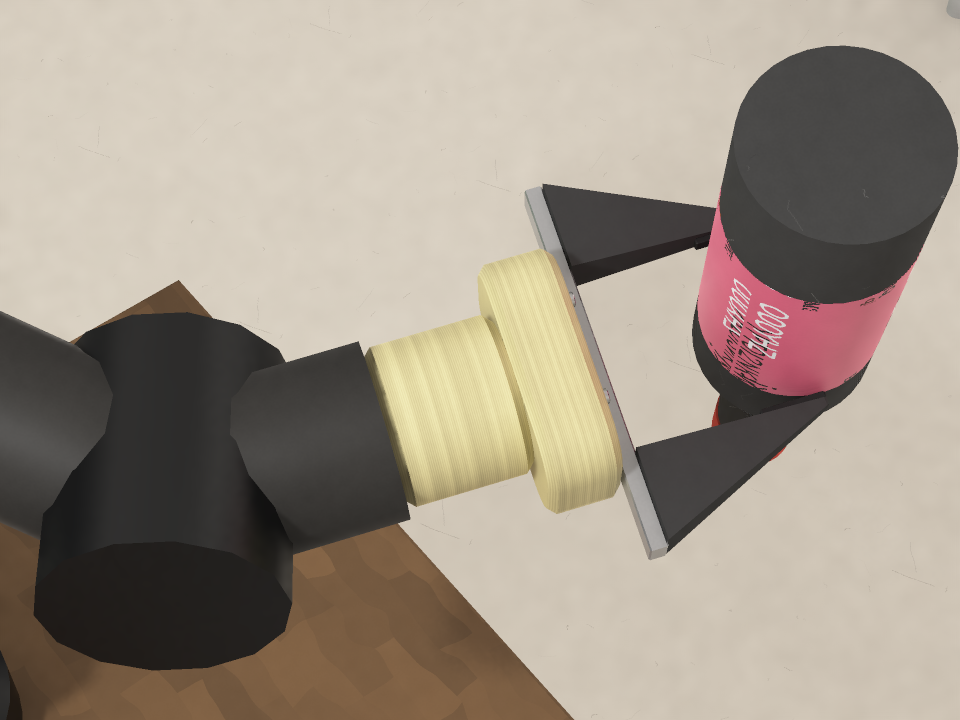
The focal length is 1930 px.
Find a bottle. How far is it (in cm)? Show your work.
Position in the image: (818, 225)
Opposite edges: (714, 221), (914, 265)
Span in the image = sqrt((914 - 714)**2 + (265 - 221)**2) = 205 px
Real span ~ 5.8 cm
Depth = focal length * real span / span in the image = 1930 * 5.8 / 205 = 54.6 cm
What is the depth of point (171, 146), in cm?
226.8
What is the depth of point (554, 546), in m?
1.93
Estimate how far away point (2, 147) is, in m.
2.27
